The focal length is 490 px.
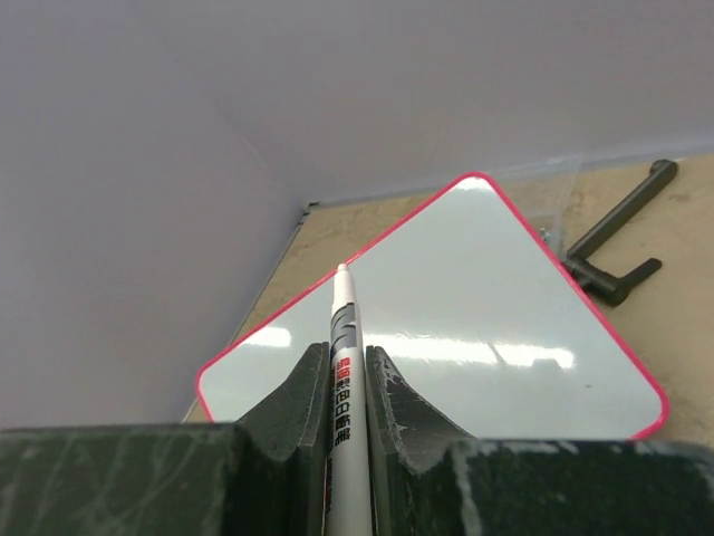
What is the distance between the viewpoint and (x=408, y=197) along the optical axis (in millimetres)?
900

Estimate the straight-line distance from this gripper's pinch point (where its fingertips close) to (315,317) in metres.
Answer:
0.398

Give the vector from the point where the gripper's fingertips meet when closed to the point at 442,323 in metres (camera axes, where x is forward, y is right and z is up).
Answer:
(0.345, 0.089, -0.028)

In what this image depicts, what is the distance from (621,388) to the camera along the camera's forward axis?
16.81 inches

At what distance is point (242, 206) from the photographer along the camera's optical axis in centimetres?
103.0

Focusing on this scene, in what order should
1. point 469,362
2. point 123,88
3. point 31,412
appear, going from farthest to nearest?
point 123,88 > point 31,412 > point 469,362

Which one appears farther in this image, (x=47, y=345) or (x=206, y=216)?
(x=206, y=216)

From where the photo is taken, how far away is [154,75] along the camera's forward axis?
889 millimetres

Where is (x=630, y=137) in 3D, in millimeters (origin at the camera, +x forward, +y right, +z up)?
(659, 374, 177)

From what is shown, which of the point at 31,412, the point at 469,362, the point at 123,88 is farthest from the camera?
the point at 123,88

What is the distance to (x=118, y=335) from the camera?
2.744ft

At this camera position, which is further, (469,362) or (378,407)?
(469,362)

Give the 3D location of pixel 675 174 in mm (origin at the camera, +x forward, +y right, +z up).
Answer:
(595, 394, 115)

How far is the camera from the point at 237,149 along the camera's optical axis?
1019 mm

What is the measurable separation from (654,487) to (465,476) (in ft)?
0.042

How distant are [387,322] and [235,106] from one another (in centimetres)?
64.5

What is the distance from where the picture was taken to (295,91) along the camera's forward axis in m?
0.859

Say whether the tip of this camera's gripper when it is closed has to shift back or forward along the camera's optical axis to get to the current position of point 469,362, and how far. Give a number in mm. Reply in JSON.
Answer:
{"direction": "forward", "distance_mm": 329}

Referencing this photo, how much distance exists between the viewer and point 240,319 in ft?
3.341

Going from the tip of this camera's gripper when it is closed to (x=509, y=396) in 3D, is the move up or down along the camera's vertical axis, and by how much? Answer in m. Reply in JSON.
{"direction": "down", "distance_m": 0.094}

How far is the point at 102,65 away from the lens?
0.821 m

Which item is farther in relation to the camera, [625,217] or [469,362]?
[625,217]

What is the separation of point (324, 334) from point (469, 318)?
0.520ft

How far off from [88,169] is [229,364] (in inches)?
18.52

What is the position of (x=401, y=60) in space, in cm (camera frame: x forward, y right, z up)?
(71.7, 6.5, 30.5)

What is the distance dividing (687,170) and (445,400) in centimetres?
42.6

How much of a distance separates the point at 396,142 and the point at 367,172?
0.117 m
